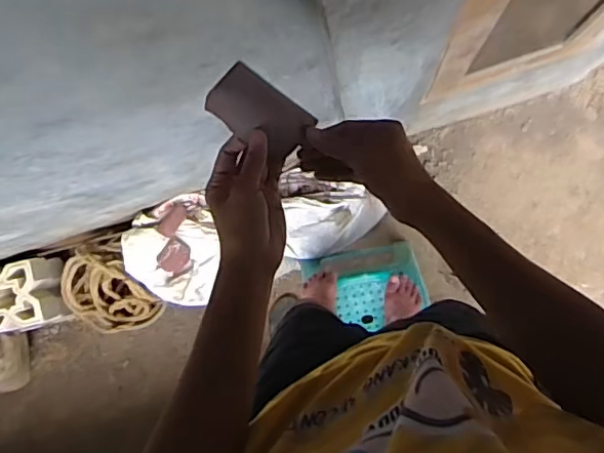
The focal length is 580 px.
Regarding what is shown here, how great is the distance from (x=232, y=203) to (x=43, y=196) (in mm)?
725

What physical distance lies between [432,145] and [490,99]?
10.44 inches

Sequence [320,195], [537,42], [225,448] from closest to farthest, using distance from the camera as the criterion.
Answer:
[225,448]
[320,195]
[537,42]

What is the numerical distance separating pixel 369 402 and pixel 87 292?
4.584ft

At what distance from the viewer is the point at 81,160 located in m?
0.98

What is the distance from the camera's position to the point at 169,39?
0.63 meters

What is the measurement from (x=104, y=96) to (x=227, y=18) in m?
0.21

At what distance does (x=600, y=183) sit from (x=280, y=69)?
4.671ft

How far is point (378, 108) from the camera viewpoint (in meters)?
1.13

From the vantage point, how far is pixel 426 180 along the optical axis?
54.0 centimetres

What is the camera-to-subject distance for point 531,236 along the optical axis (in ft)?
6.25

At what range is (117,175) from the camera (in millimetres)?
1157

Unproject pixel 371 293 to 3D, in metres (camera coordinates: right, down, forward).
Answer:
(0.178, 0.171, 1.468)

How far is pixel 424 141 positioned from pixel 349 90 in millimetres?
1001

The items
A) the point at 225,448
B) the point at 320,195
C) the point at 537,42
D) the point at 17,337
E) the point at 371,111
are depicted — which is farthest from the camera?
the point at 537,42

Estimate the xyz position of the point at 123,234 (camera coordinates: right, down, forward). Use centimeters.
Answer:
(-48.6, 2.1, 159.4)

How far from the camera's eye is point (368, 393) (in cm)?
47.8

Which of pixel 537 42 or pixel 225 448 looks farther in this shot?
pixel 537 42

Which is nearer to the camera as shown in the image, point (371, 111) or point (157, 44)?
point (157, 44)

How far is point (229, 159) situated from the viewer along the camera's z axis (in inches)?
22.47

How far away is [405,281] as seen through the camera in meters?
1.43

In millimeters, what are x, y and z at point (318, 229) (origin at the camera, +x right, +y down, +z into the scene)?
(47, 7, 1632)
